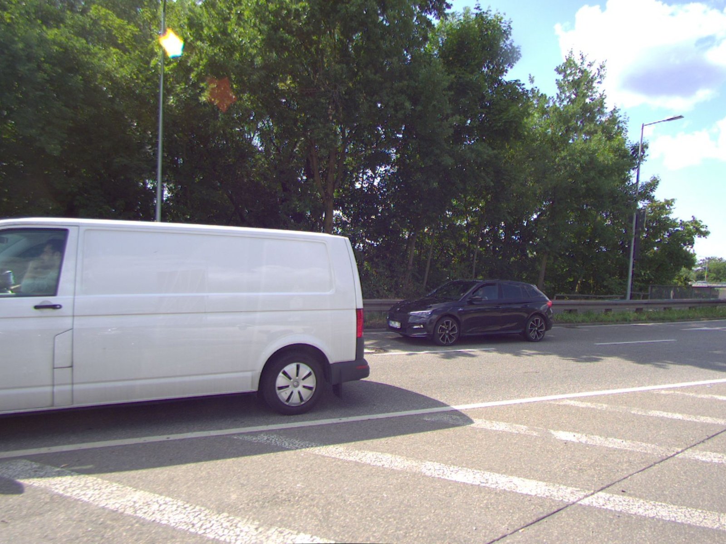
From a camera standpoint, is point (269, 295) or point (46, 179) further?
point (46, 179)

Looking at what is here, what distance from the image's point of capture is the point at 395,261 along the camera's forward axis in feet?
60.6

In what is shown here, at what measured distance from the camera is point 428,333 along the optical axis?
37.3 feet

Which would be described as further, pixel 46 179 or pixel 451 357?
pixel 46 179

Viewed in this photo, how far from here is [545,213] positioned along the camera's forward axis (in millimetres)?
23440

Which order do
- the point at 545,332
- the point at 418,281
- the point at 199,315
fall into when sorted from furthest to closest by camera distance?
the point at 418,281
the point at 545,332
the point at 199,315

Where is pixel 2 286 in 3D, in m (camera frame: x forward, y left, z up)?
(3.89, 3.25, -0.12)

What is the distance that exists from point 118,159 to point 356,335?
10690mm

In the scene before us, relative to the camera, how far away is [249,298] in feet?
14.6

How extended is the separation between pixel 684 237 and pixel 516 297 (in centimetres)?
2066

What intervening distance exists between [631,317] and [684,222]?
1201 cm

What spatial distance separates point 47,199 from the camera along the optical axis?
13.1 meters

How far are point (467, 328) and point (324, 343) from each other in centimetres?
597

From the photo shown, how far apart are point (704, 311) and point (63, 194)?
2511 cm

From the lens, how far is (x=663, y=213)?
1079 inches

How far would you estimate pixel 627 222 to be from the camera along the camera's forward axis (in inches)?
786

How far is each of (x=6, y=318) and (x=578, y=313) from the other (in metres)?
16.5

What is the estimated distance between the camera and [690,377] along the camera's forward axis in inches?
278

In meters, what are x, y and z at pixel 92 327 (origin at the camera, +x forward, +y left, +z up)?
(3.76, 2.34, -0.46)

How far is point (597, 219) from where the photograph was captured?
26.3 m

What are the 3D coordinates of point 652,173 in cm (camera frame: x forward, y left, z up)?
(2453, -1541, 505)

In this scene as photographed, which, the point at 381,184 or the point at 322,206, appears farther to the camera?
the point at 381,184

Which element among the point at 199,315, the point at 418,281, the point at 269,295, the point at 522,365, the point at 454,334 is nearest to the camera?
the point at 199,315
